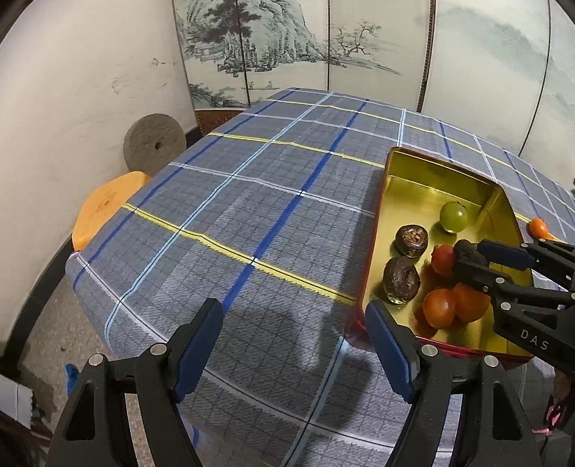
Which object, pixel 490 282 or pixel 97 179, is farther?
pixel 97 179

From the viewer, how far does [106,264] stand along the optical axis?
0.222m

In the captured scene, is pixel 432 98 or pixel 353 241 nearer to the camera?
pixel 353 241

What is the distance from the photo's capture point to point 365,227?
0.241 meters

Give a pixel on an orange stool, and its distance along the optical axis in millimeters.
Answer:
[104, 205], 560 millimeters

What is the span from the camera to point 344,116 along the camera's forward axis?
0.445 meters

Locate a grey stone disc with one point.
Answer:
[155,143]

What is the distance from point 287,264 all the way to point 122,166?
1487 millimetres

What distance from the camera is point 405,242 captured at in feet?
0.667

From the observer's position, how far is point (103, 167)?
1041 millimetres

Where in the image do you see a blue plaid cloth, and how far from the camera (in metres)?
(254,210), 0.266 metres

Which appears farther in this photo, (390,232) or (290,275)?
(390,232)

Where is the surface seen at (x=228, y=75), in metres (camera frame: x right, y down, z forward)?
(-0.359, -0.958, 1.161)

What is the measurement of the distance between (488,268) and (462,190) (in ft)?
0.619

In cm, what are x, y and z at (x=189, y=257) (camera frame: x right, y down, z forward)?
(-10.0, 2.5, 22.5)

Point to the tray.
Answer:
(376, 248)

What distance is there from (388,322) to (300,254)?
0.139 m

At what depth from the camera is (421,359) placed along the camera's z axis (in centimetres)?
6.4

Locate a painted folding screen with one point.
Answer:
[330, 37]

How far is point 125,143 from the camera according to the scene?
111.1cm

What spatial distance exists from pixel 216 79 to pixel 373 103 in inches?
45.61

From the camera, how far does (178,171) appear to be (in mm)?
335
